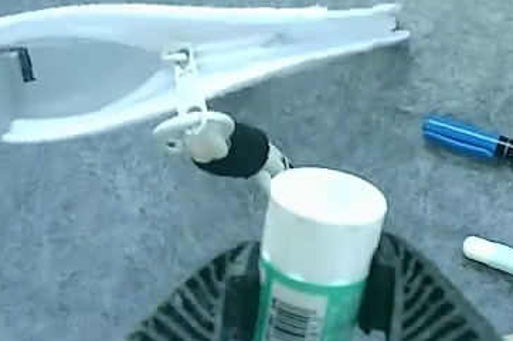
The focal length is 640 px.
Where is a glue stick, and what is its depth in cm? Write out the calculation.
Position in the image: (320, 205)
Edges: (259, 318), (352, 334)
Size in the image = sqrt((352 - 259)^2 + (334 - 318)^2) = 94 px
Physical size ≈ 1.8 cm
Distance from the camera = focal length * physical size / size in the image = 640 * 1.8 / 94 = 12.3 cm
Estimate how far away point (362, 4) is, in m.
0.369
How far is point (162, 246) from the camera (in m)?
0.373
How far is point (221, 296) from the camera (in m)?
0.110
